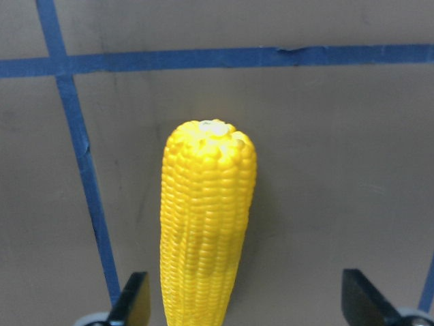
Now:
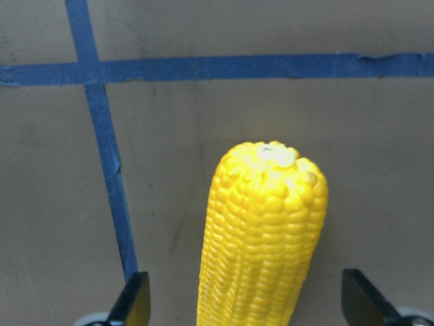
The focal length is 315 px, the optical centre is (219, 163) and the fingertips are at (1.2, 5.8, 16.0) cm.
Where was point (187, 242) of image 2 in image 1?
[150, 211]
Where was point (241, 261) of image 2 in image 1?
[189, 212]
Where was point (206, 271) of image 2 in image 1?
[164, 227]
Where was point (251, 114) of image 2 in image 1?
[197, 98]
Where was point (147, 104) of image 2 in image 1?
[110, 91]
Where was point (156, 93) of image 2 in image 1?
[117, 82]
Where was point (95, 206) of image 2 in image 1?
[69, 183]
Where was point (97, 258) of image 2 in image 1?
[72, 231]
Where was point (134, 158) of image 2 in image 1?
[101, 138]
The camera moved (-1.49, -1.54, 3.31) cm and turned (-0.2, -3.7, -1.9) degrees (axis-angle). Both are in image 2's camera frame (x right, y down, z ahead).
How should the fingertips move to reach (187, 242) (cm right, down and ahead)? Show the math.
In image 1: (150, 211)
Lens distortion: small
Without the rotation = (150, 211) rotated by (0.2, 3.7, 1.9) degrees = (170, 207)
Parallax in y = 207 - 242 = -35 px
Pixels from centre = 207 - 163 = 44 px
Depth = (focal length × move down - pixels from centre × move ahead) / parallax = (315 × (-1.54) - 44 × 3.31) / (-35) = (-485.1 - 145.64) / (-35) = -630.74 / (-35) = 18.0 cm
Right of the camera = (x - centre x) × depth / focal length = (187 - 219) × 18.0 / 315 = -1.8 cm
Down from the camera = (y - centre y) × depth / focal length = (242 - 163) × 18.0 / 315 = 4.5 cm
From the fingertips = (right, down, depth) - fingertips = (-1.8, 4.5, 18.0) - (1.2, 5.8, 16.0) = (-3.0, -1.3, 2.0) cm
Between the fingers? no
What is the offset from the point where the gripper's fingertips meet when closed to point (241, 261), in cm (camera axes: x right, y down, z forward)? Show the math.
In image 1: (189, 212)
Lens distortion: small
Without the rotation = (189, 212) rotated by (0.2, 3.7, 1.9) degrees = (208, 210)
Parallax in y = 210 - 261 = -51 px
Pixels from centre = 210 - 163 = 47 px
Depth = (focal length × move down - pixels from centre × move ahead) / parallax = (315 × (-1.54) - 47 × 3.31) / (-51) = (-485.1 - 155.57) / (-51) = -640.67 / (-51) = 12.6 cm
Right of the camera = (x - centre x) × depth / focal length = (241 - 219) × 12.6 / 315 = 0.9 cm
Down from the camera = (y - centre y) × depth / focal length = (261 - 163) × 12.6 / 315 = 3.9 cm
From the fingertips = (right, down, depth) - fingertips = (0.9, 3.9, 12.6) - (1.2, 5.8, 16.0) = (-0.3, -1.9, -3.4) cm
Between the fingers? no
